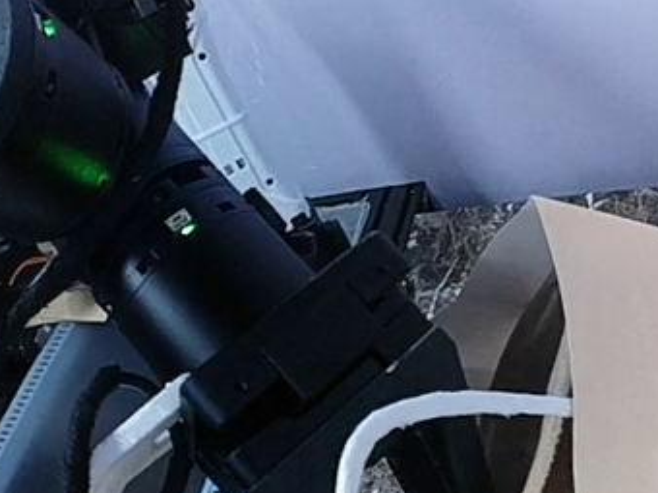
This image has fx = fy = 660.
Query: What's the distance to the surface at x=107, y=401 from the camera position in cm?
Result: About 18.6 cm.
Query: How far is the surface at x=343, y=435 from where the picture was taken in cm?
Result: The surface at x=343, y=435 sits about 15.3 cm away.
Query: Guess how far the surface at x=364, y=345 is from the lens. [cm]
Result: It's roughly 15.6 cm from the lens.
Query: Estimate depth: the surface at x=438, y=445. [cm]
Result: I'd estimate 16.6 cm.
